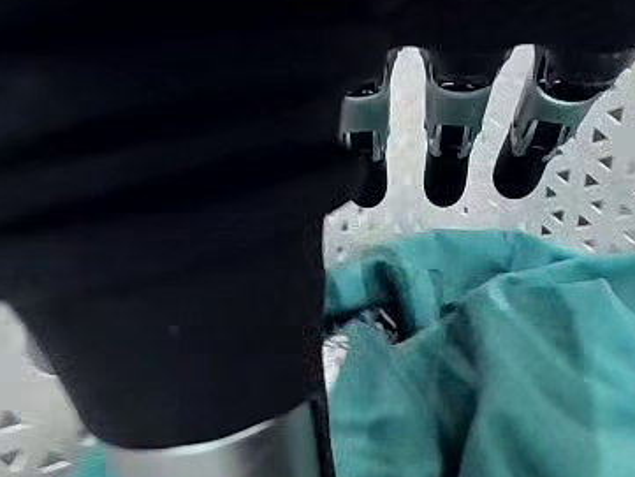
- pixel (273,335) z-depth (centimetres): 6
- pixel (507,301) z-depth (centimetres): 18
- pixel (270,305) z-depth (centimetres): 6
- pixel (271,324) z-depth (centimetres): 6
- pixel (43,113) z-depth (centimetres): 5
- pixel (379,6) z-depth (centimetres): 6
